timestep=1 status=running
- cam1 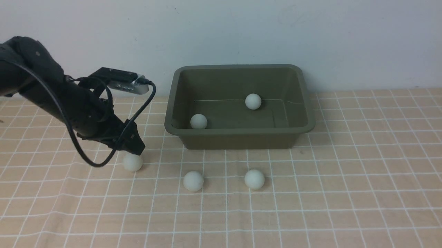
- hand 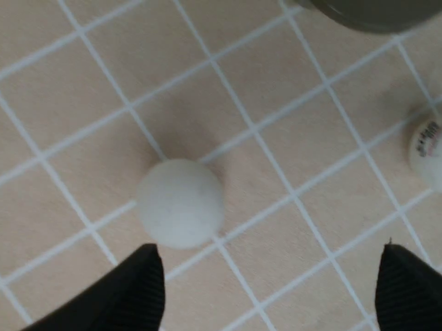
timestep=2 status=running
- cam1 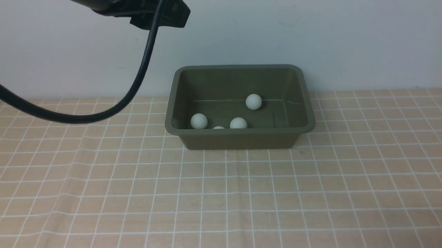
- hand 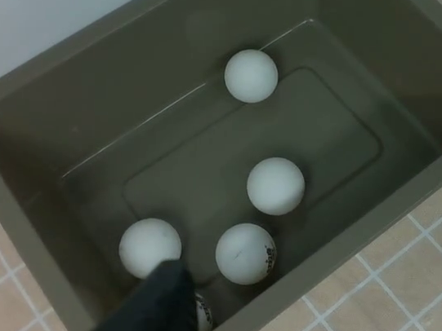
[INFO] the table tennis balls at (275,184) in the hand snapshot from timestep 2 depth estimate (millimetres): 490
